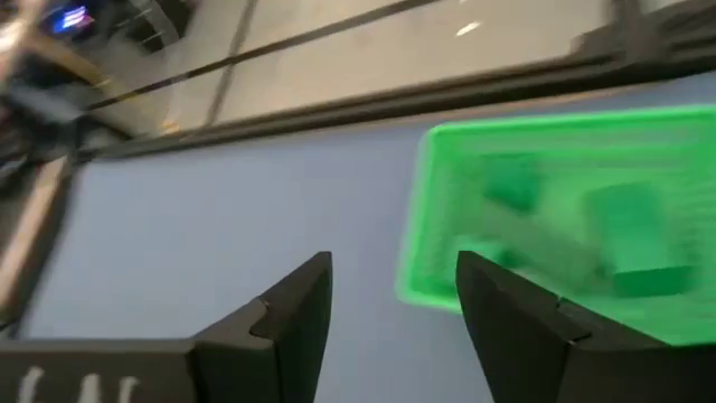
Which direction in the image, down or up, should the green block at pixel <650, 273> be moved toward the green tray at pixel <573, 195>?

Up.

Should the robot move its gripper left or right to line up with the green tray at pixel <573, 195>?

Right.

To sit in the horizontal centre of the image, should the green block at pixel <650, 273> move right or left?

Left.

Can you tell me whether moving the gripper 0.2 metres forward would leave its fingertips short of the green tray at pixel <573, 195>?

Nope.

